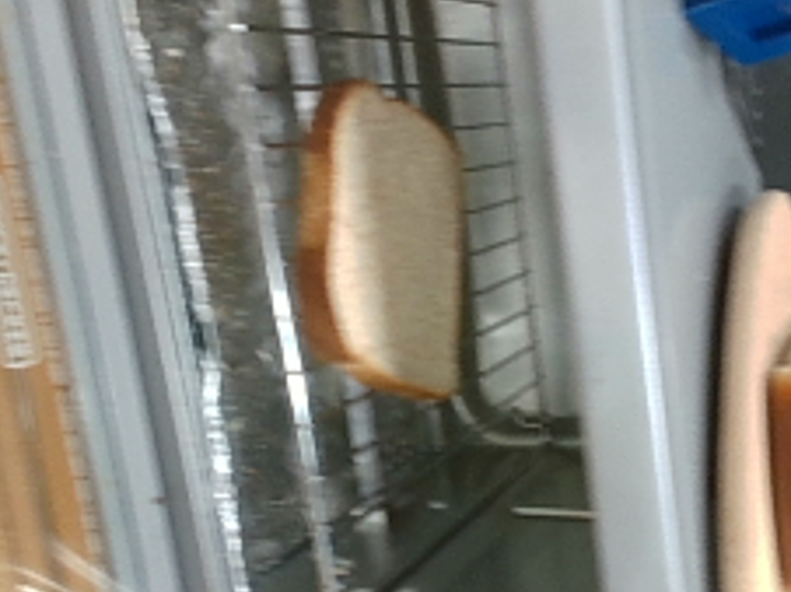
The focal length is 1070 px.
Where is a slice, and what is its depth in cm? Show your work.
Location: (379, 194)
Opposite edges: (379, 92), (379, 387)
Apparent span = 387 − 92 = 295 px
Actual span ≈ 10.3 cm
Distance = focal length × actual span ÷ apparent span = 1070 × 10.3 ÷ 295 = 37.4 cm
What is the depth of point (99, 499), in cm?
36.1
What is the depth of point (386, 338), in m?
0.373
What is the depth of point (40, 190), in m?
0.342
